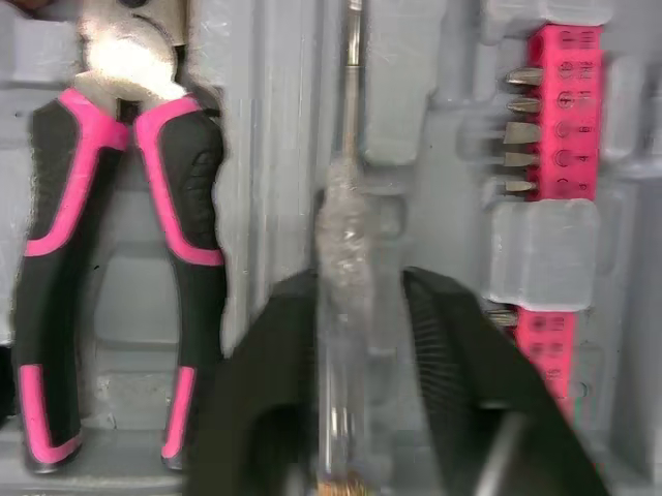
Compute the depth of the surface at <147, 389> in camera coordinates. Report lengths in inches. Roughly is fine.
5 inches

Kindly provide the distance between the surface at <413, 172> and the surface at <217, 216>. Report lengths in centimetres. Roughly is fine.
6 centimetres

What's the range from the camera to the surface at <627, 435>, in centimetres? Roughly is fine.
13 centimetres

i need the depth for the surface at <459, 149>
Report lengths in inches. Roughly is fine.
5 inches

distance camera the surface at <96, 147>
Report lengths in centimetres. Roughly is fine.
10 centimetres

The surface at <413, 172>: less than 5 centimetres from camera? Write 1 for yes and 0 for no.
0

